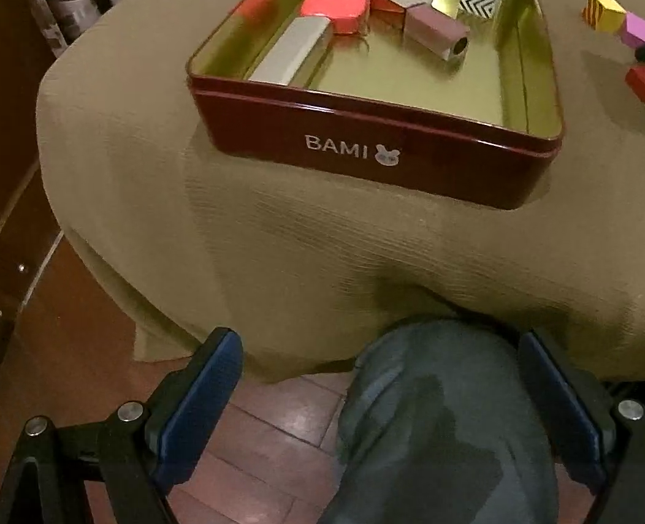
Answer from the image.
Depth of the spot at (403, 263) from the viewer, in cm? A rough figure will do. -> The spot at (403, 263) sits about 18 centimetres away.
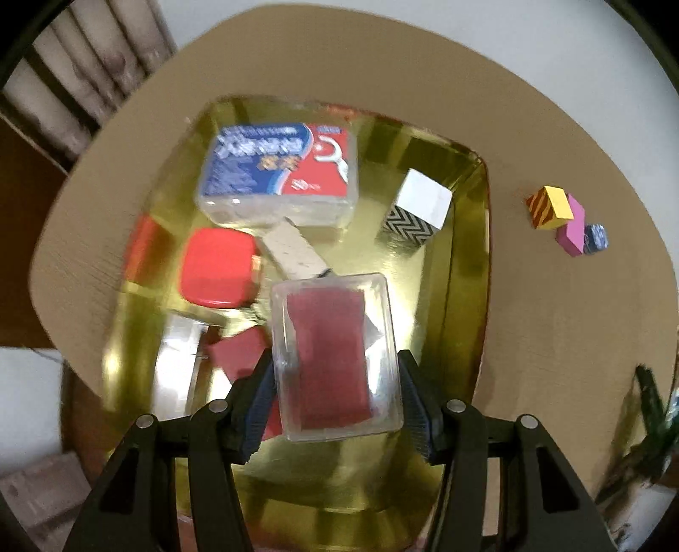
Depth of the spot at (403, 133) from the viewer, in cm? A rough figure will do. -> The spot at (403, 133) sits about 13 centimetres away.
